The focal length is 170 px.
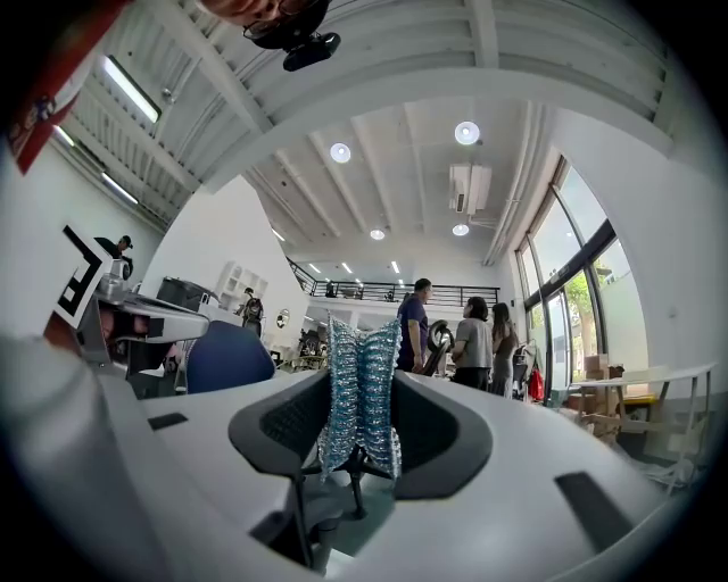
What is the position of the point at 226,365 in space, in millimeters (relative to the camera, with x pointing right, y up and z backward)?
(-648, -360, -641)

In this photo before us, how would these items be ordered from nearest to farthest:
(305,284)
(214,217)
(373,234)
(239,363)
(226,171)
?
(239,363)
(226,171)
(214,217)
(373,234)
(305,284)

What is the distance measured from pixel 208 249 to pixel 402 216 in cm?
586.2

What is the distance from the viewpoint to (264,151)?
126.8cm

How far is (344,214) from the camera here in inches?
262.31

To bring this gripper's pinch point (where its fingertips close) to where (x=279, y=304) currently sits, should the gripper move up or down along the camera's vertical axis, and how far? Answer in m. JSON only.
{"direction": "down", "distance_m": 0.336}

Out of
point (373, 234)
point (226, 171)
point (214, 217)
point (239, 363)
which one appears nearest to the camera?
point (239, 363)

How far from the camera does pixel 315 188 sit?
18.616 feet

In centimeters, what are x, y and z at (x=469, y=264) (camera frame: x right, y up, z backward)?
(372.2, 88.0, -558.1)

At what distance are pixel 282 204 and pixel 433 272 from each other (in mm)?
6395

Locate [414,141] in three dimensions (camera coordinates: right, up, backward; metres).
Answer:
(1.257, 3.747, -3.492)

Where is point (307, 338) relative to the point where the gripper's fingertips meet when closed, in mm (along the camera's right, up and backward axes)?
(-1488, -1235, -4164)

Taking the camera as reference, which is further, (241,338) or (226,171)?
(226,171)

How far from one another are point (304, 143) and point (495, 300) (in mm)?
7951

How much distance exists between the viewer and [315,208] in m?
6.203

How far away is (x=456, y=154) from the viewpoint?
341.8cm

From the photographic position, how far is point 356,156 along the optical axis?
173.57 inches

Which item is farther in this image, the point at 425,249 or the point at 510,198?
the point at 425,249

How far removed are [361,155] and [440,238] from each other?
407.0cm

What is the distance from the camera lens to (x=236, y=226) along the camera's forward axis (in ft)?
9.589

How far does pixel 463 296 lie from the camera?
5352 millimetres

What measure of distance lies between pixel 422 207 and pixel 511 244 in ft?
9.960

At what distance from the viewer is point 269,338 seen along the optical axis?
3.762 metres

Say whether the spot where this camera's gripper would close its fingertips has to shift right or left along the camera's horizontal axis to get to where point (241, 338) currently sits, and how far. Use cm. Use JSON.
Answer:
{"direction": "left", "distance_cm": 62.0}

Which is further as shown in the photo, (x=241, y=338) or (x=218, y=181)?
(x=218, y=181)

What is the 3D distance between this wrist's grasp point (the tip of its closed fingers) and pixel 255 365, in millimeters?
926

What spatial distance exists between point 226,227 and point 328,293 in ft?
15.986
